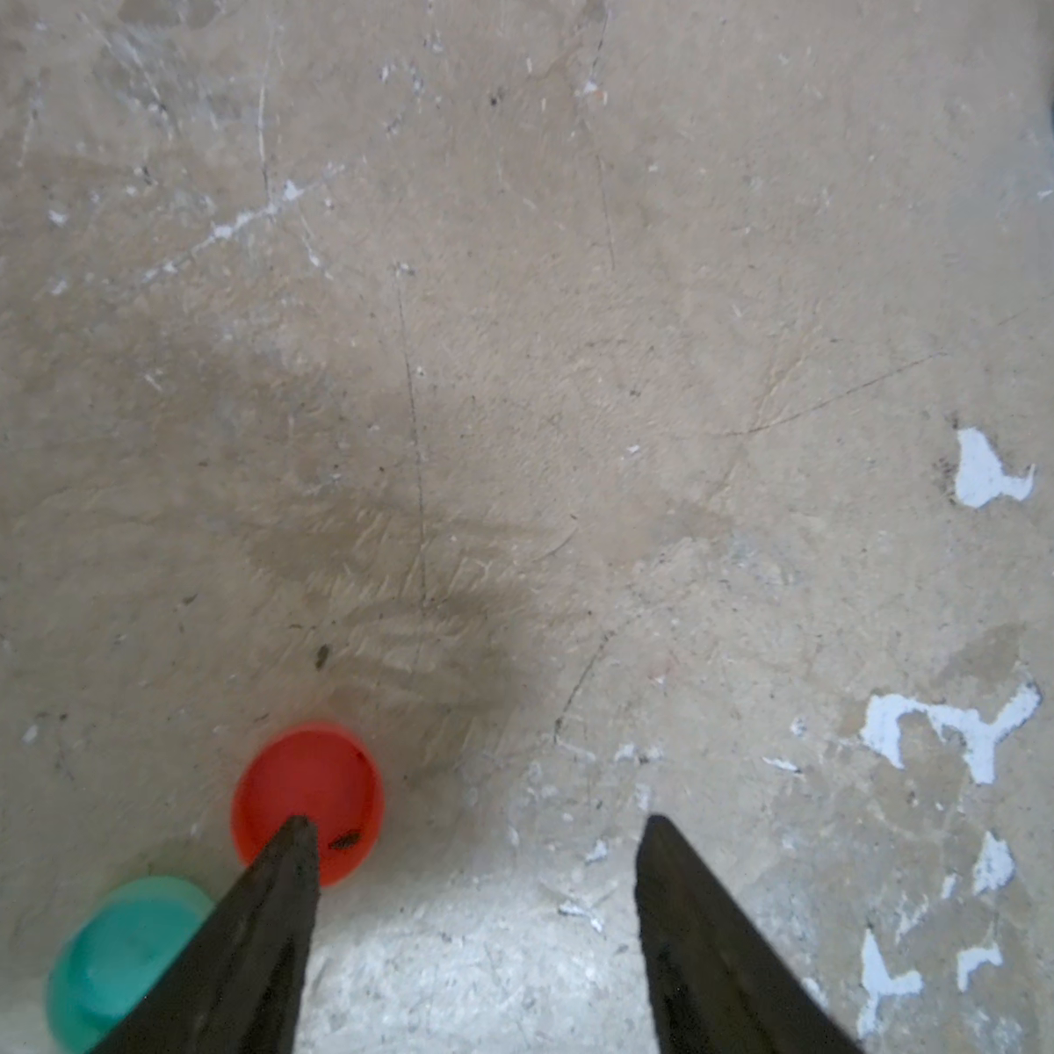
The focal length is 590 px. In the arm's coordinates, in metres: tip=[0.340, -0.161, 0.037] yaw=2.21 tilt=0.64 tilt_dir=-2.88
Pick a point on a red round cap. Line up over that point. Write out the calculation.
Red round cap: pixel (311, 774)
Spot straight below the gripper: (450, 800)
Offset right in the image ≈ -0.027 m
Offset up in the image ≈ 0.007 m
Image right, in the arm's axes = (cos(yaw), sin(yaw)) = (cos(2.21), sin(2.21)) = (-0.597, 0.803)
Image up, in the arm's axes = (-sin(yaw), cos(yaw)) = (-0.803, -0.597)
Move = offset right × image right + offset up × image up = -0.027 × (-0.597, 0.803) + 0.007 × (-0.803, -0.597) = (0.010, -0.026) m
Goal = tip + move = (0.340, -0.161) + (0.010, -0.026) = (0.350, -0.187) m
Distance to move = √(0.010² + (-0.026)²) = 0.028 m
Lined up before the move (within 0.02 m)? 0.028 ≥ 0.02, so no
